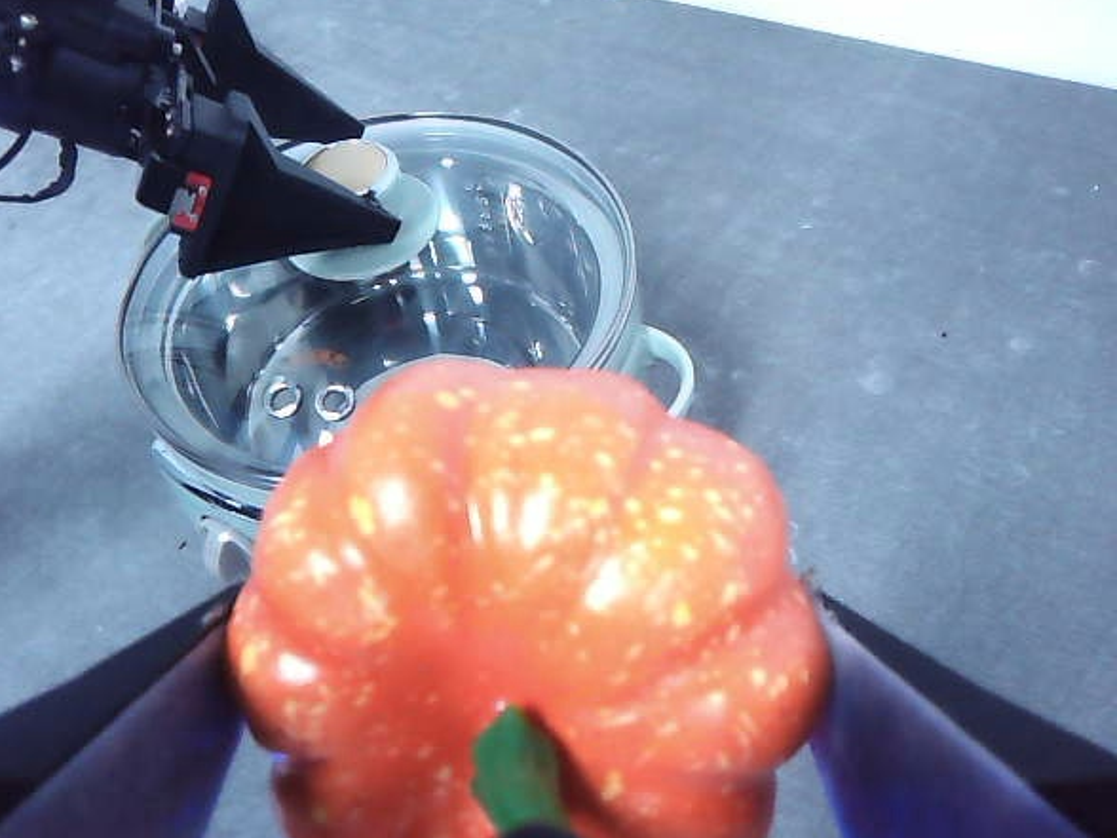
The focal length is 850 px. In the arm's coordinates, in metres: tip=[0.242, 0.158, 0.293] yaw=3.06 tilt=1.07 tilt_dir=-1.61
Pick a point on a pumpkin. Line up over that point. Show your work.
Pumpkin: pixel (529, 635)
Where the gripper would land: (523, 605)
Gap right in the picture ~ 0.003 m
Gap up in the picture ~ -0.020 m
Picture right, in the arm's axes = (cos(yaw), sin(yaw)) = (cos(3.06), sin(3.06)) = (-0.997, 0.082)
Picture up, in the arm's axes = (-sin(yaw), cos(yaw)) = (-0.082, -0.997)
Move = gap right * picture right + gap up * picture up = 0.003 * (-0.997, 0.082) + (-0.020) * (-0.082, -0.997) = (-0.001, 0.020) m
New position = tip + move = (0.242, 0.158) + (-0.001, 0.020) = (0.241, 0.178) m
Distance to move = sqrt((-0.001)**2 + 0.020**2) = 0.02002 m
Lined up before the move (within 0.02 m)? 0.02002 >= 0.02, so no
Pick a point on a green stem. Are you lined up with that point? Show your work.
Green stem: pixel (513, 770)
Where the gripper would land: (523, 605)
Gap right in the picture ~ 0.001 m
Gap up in the picture ~ -0.035 m
Picture right, in the arm's axes = (cos(yaw), sin(yaw)) = (cos(3.06), sin(3.06)) = (-0.997, 0.082)
Picture up, in the arm's axes = (-sin(yaw), cos(yaw)) = (-0.082, -0.997)
Move = gap right * picture right + gap up * picture up = 0.001 * (-0.997, 0.082) + (-0.035) * (-0.082, -0.997) = (0.002, 0.035) m
New position = tip + move = (0.242, 0.158) + (0.002, 0.035) = (0.244, 0.193) m
Distance to move = sqrt(0.002**2 + 0.035**2) = 0.035 m
Lined up (within 0.02 m)? 0.035 >= 0.02, so no
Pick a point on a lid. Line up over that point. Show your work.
Lid: pixel (473, 274)
Where the gripper would land: (523, 605)
Gap right in the picture ~ -0.044 m
Gap up in the picture ~ 0.328 m
Picture right, in the arm's axes = (cos(yaw), sin(yaw)) = (cos(3.06), sin(3.06)) = (-0.997, 0.082)
Picture up, in the arm's axes = (-sin(yaw), cos(yaw)) = (-0.082, -0.997)
Move = gap right * picture right + gap up * picture up = -0.044 * (-0.997, 0.082) + 0.328 * (-0.082, -0.997) = (0.017, -0.331) m
New position = tip + move = (0.242, 0.158) + (0.017, -0.331) = (0.259, -0.173) m
Distance to move = sqrt(0.017**2 + (-0.331)**2) = 0.331 m
Lined up before the move (within 0.02 m)? 0.331 >= 0.02, so no
